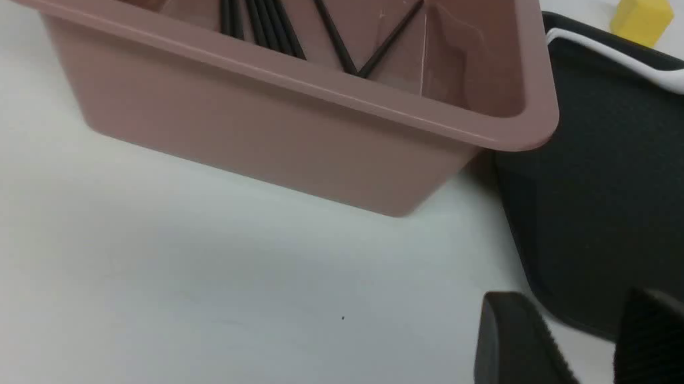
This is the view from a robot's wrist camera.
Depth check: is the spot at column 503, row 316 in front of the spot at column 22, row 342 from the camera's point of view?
yes
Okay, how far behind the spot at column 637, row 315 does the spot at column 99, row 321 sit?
111 mm
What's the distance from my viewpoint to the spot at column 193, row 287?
242 mm
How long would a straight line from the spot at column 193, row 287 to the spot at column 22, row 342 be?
62 mm
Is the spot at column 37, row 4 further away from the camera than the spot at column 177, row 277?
no
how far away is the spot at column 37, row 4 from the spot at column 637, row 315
195 mm
